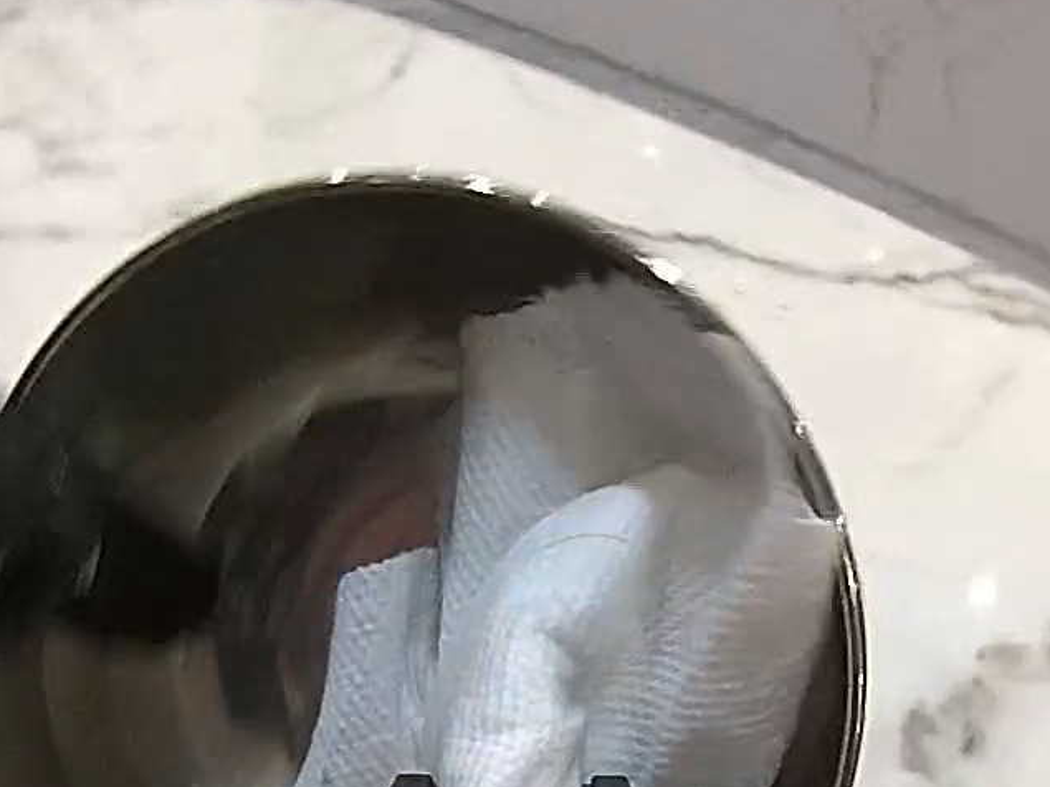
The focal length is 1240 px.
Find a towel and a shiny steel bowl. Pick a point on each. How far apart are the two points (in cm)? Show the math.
Towel: pixel (627, 584), depth ~ 12.5 cm
Shiny steel bowl: pixel (260, 376), depth ~ 13.0 cm
Gap in the image plane ~ 4.4 cm
Depth gap = 13.0 - 12.5 = 0.5 cm
Straight-line distance = sqrt(gap in the image plane**2 + depth gap**2) = sqrt(4.4**2 + 0.5**2) = 4.4 cm
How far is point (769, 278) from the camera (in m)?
0.374
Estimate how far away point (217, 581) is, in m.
0.138
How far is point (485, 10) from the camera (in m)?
1.499
